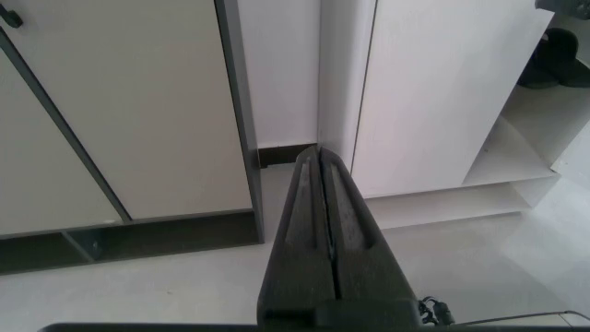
how far past the point at [96, 63] is the point at [232, 267], depth-wise
I need it in mm. A rough figure will do. About 287 millimetres
Figure out whether the point at [64, 215] or the point at [494, 162] is nearer the camera. The point at [64, 215]
Give me the range from the camera to the point at [566, 128]. I need it in mm. A rough figure will do. About 618 millimetres
Work out how far the point at [340, 69] is from the camera's viewpoint. I need it in mm. A rough figure will do. About 491 millimetres
